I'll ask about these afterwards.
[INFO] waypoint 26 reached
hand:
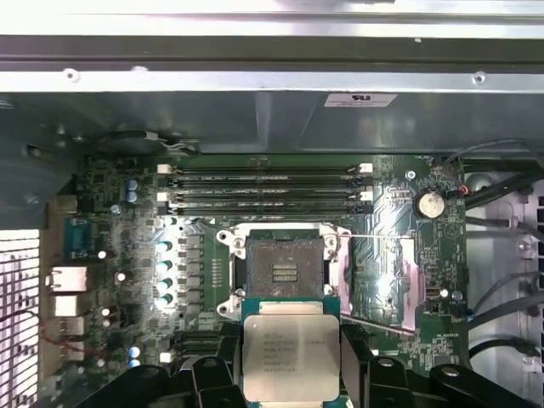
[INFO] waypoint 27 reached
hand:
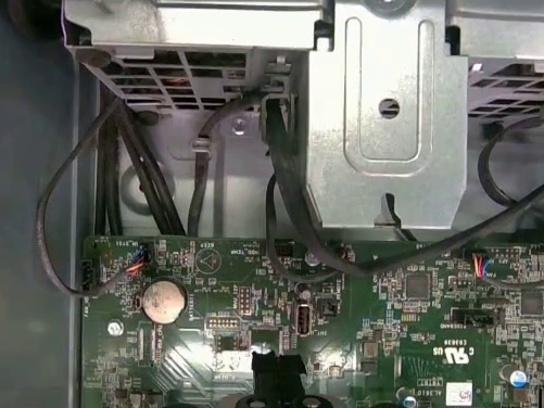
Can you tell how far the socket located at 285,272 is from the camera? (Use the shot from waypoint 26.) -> Close to 0.256 meters.
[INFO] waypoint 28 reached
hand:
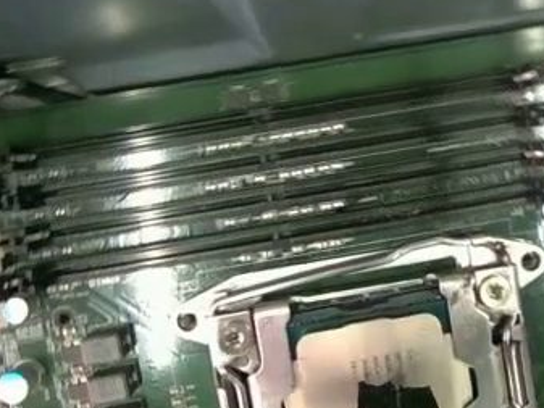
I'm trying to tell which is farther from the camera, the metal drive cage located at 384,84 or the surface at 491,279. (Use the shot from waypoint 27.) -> The surface at 491,279, I'd say.
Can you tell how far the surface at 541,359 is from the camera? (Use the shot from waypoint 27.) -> 0.219 meters or so.
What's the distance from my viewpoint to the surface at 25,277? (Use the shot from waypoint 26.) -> The camera is 0.208 meters from the surface at 25,277.
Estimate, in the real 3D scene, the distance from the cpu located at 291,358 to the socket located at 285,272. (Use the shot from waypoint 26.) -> approx 0.114 meters
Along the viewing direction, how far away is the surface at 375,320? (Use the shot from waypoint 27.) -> 0.214 meters or so.
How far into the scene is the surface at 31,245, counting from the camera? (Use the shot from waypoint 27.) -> I'd say 0.158 meters.
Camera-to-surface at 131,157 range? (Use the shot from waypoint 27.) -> I'd estimate 0.214 meters.
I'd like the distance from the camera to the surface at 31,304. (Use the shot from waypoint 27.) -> About 0.160 meters from the camera.
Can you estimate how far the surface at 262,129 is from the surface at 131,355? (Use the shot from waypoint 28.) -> 0.071 meters
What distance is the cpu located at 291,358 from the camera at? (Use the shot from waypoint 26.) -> It's 0.143 meters away.
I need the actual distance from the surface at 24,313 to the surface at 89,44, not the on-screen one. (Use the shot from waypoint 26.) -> They're about 0.179 meters apart.
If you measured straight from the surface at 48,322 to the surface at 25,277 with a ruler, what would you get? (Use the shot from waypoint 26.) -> About 0.039 meters, straight-line.
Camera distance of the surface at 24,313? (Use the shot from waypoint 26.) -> About 0.206 meters from the camera.
